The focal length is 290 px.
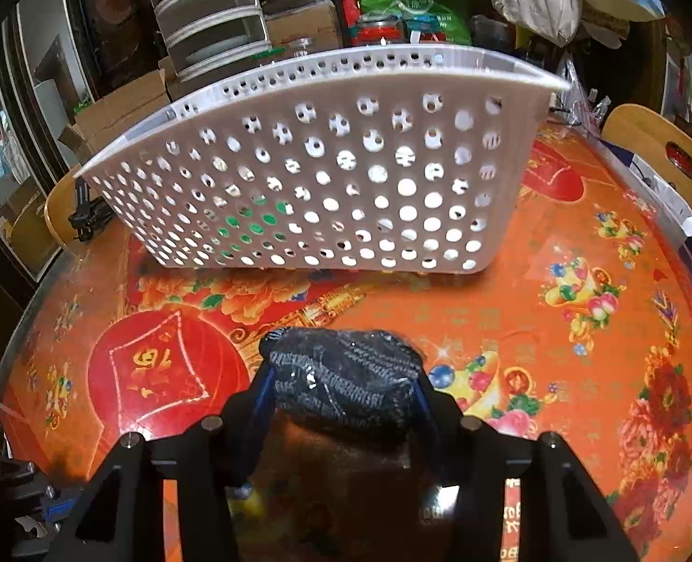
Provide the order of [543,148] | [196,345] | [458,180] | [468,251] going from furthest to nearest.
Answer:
[543,148], [196,345], [468,251], [458,180]

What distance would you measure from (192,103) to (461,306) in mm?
332

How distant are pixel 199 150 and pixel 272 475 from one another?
0.527ft

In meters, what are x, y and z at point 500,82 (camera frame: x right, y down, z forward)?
(0.053, -0.069, 0.072)

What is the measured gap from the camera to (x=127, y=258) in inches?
10.51

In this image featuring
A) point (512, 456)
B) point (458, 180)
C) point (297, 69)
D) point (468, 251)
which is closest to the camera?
point (512, 456)

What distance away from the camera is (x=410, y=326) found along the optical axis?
16.0 centimetres

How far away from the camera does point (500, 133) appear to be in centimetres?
9.0

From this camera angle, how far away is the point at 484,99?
0.080 m

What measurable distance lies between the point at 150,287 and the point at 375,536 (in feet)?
0.852

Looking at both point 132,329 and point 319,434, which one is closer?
point 319,434

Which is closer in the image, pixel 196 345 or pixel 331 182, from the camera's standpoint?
pixel 331 182

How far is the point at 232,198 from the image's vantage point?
137mm

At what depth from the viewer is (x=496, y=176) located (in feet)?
0.349

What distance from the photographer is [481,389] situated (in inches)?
5.05

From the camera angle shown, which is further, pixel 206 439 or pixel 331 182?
pixel 331 182

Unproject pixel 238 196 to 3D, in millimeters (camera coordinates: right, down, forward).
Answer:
(-54, -43, 135)

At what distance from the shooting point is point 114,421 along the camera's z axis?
0.456ft

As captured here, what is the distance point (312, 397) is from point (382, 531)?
7.4cm

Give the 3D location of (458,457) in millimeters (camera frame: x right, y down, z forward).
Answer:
(31, 48, 64)

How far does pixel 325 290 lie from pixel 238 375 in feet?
0.253

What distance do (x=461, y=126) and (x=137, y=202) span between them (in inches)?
7.41

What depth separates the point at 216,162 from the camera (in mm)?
118
